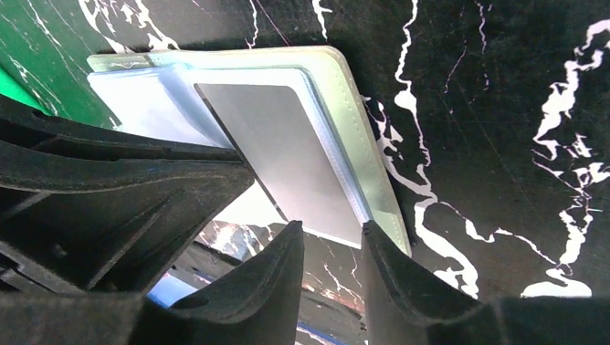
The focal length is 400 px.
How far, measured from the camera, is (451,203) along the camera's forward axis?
136 millimetres

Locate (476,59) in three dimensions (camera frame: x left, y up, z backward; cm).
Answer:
(-4.2, 2.8, -9.5)

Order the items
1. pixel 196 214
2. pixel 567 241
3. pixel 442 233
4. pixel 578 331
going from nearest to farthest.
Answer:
1. pixel 578 331
2. pixel 567 241
3. pixel 442 233
4. pixel 196 214

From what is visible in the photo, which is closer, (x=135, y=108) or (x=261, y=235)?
(x=135, y=108)

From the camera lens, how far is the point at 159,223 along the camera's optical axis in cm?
16.6

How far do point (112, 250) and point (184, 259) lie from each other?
12.30 inches

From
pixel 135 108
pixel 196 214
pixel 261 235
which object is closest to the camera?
pixel 196 214

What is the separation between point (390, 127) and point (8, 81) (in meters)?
0.32

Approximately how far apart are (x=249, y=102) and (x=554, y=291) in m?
0.13

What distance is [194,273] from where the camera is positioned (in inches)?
18.45

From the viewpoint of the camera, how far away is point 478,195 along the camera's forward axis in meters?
0.13

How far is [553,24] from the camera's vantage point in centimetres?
7.9

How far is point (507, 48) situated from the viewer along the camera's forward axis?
88mm

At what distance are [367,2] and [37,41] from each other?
221 mm

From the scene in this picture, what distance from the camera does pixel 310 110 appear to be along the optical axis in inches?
5.05

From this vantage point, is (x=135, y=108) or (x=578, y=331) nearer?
(x=578, y=331)

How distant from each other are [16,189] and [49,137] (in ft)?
0.09

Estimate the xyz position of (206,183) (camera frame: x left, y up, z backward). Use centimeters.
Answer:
(4.1, -0.5, -17.0)

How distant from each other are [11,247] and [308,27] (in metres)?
0.11

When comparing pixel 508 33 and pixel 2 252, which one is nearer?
pixel 508 33

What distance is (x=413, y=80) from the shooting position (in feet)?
0.36

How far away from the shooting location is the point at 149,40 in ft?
0.56

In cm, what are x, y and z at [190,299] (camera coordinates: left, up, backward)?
(2.2, -2.4, -7.7)
